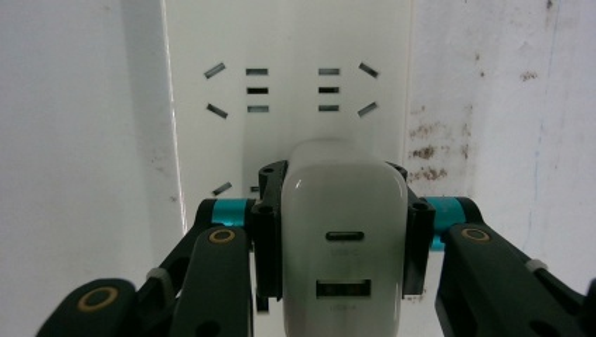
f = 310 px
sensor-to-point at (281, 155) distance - 0.112 m.
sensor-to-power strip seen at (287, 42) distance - 0.105 m.
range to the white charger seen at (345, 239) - 0.073 m.
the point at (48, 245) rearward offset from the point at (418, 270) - 0.061 m.
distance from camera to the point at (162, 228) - 0.144 m.
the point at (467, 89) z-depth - 0.142 m.
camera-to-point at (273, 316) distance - 0.110 m.
